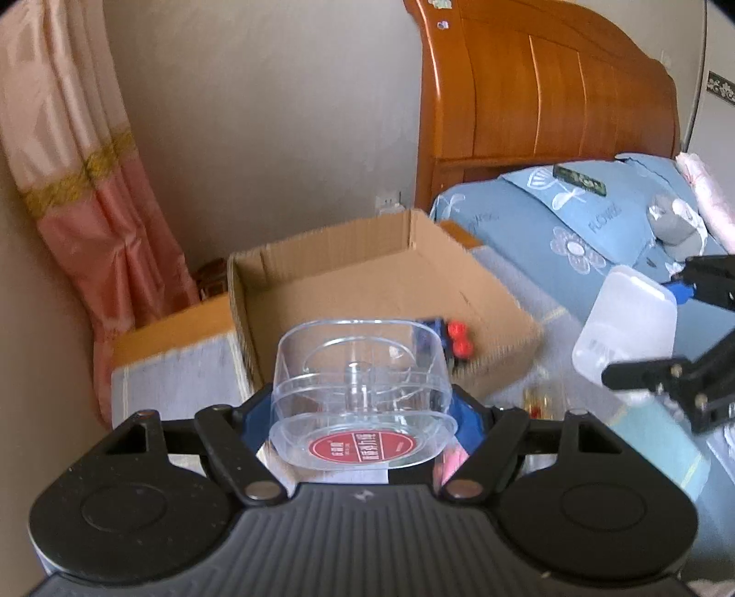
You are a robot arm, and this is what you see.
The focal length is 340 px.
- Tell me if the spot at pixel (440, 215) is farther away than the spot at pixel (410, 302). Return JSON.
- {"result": true}
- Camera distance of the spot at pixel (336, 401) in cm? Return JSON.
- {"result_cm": 11.1}
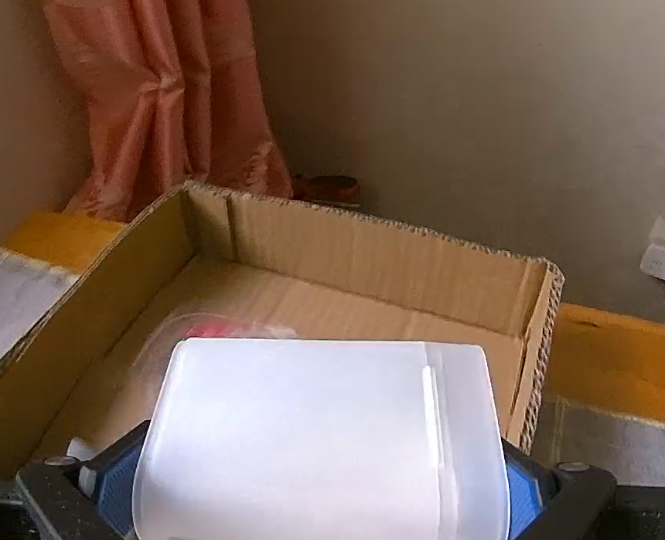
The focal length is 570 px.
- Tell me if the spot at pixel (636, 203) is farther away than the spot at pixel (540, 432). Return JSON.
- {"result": true}
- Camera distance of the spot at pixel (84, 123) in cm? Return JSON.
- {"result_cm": 75.0}
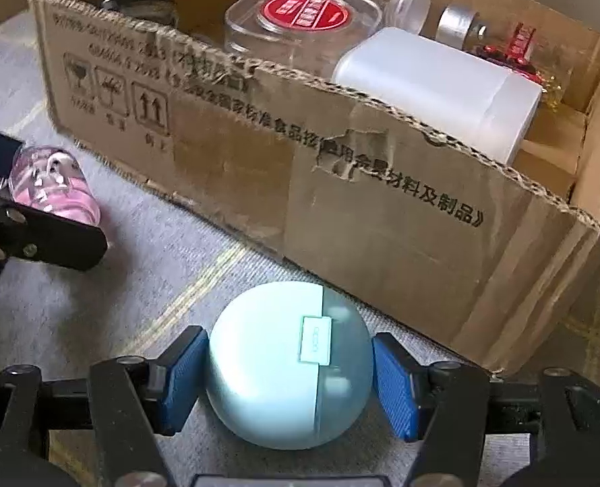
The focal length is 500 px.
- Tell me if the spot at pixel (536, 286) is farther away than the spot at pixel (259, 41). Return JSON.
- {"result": false}
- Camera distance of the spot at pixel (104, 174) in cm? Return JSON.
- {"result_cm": 22.2}
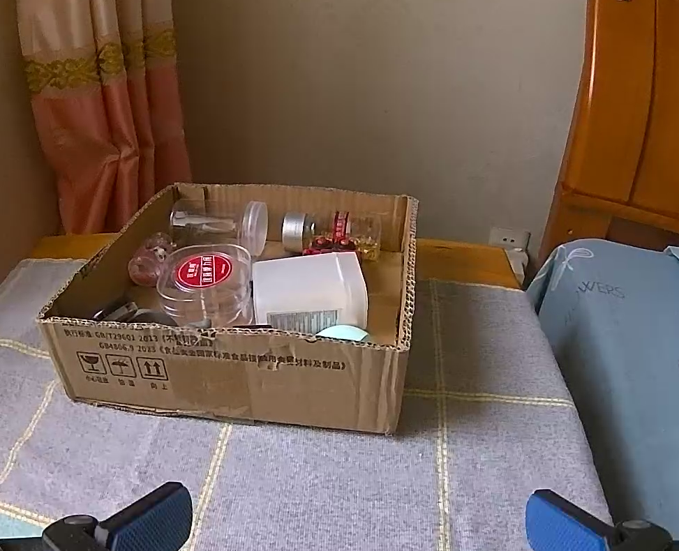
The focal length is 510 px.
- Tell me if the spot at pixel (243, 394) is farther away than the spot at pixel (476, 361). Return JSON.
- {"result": false}
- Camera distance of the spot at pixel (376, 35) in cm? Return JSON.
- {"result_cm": 91.5}
